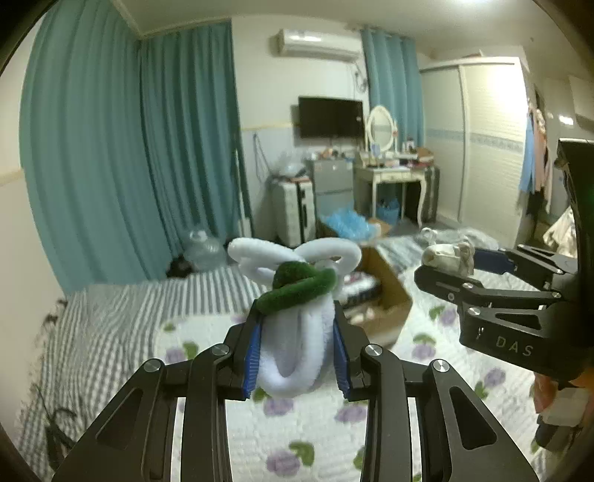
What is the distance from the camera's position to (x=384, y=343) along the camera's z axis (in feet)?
1.17

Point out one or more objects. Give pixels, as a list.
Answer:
- green band (297,297)

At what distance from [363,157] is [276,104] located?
102.6 centimetres

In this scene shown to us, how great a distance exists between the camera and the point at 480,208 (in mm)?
1872

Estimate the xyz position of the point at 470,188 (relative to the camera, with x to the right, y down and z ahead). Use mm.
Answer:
(1973, -687, 1945)

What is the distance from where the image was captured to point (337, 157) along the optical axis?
1.96 metres

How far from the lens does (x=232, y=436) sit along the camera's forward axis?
246mm

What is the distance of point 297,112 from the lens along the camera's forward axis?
1957mm

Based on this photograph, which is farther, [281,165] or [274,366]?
[281,165]

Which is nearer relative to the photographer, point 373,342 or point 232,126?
point 373,342

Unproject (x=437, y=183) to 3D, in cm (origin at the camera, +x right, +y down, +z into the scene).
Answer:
(168.4, -78.5, 225.2)

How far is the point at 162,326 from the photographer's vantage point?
0.40 meters

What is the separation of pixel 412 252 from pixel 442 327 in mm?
289

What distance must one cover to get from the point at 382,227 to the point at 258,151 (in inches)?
52.73

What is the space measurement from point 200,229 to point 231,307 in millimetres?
1893

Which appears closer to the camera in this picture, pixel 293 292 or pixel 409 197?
pixel 293 292

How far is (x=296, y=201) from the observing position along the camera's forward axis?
1.90 m

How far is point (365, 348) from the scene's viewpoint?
0.08m
